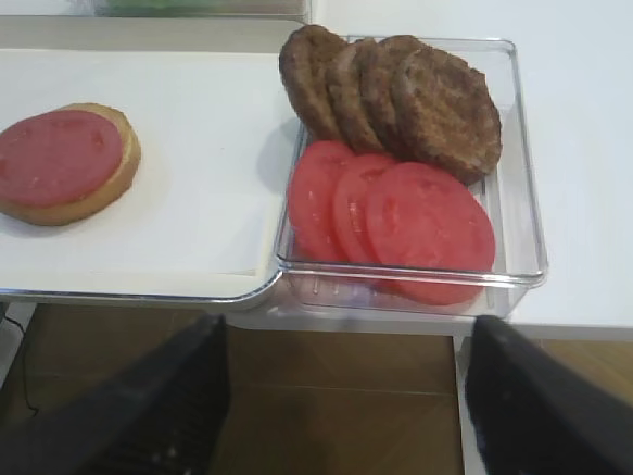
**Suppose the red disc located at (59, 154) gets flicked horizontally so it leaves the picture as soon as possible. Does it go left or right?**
Left

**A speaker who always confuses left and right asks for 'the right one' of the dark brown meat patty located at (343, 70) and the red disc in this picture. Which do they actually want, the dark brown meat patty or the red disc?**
The red disc

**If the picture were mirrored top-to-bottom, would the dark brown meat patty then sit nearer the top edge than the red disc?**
No

